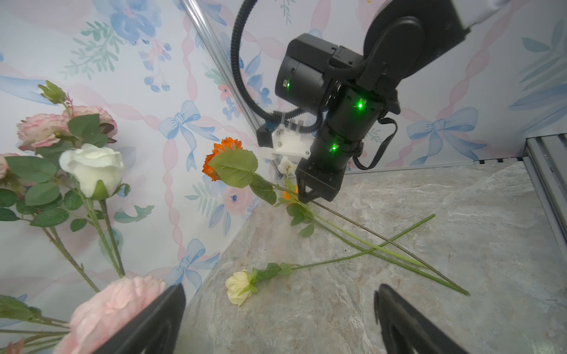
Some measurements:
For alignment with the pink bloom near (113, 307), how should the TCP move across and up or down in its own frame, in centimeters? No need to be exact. Left 12 cm, then down 5 cm.
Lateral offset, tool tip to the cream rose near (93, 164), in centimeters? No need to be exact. Left 20 cm.
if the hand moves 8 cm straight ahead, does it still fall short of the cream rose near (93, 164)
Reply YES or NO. YES.
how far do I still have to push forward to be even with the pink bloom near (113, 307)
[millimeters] Roughly 30 mm.
